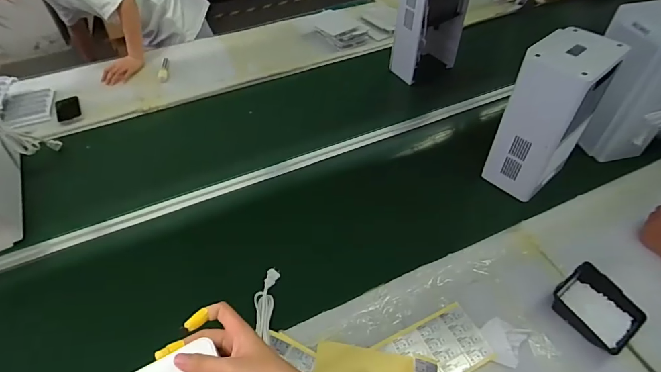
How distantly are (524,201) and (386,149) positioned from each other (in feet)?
1.242

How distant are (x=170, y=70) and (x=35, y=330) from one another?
2.984 feet

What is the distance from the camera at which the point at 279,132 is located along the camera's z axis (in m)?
1.556

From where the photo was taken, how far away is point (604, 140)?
41.13 inches

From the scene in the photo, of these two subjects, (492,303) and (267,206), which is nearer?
(492,303)

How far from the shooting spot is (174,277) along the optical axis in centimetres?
92.1

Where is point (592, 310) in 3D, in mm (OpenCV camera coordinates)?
(531, 252, 779)

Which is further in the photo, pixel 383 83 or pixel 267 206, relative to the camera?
pixel 383 83

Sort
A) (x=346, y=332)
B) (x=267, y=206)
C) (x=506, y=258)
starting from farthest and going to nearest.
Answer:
1. (x=267, y=206)
2. (x=506, y=258)
3. (x=346, y=332)

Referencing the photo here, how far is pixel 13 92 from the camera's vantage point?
1294 mm

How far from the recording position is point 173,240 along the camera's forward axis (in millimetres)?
955

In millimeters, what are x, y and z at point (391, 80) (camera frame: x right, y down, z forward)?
(221, -384, 1400)

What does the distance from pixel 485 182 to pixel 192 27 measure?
1.313 m

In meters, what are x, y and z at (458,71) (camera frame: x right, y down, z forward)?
(0.520, -0.463, 1.557)

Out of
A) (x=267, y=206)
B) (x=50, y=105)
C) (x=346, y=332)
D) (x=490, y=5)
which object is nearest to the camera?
(x=346, y=332)

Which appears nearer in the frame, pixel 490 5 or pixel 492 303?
pixel 492 303

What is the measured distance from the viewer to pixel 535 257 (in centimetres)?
81.4

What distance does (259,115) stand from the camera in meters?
1.577

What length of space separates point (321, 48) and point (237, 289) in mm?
938

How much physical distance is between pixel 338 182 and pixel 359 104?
46.4 cm

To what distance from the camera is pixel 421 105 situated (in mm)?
1292

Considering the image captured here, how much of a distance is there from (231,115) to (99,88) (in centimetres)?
47.2

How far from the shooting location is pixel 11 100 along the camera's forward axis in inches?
49.91
